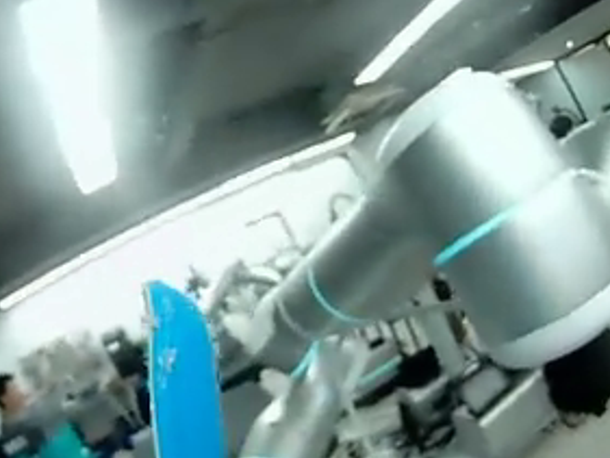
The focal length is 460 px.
(1) In the actual world, pixel column 437, row 16 is how far from pixel column 420, row 22? (in cm) No need to be exact. Say it as you would aloud.
Solution: sixteen centimetres
(2) Say the depth of pixel column 14, row 72. (in cm) No need to be exact. Say it as you would aloud.
Solution: two hundred thirty-three centimetres
(3) Let me know the depth of pixel column 287, row 205. (in cm) No need to be exact. Say it as you would aloud.
Solution: five hundred fifty-two centimetres
(4) Estimate how far pixel column 322, row 131 lies from pixel column 27, row 363 in the physical scene. (in cm) No need to be exact. Say it as you would aloud.
Solution: four hundred thirty-six centimetres
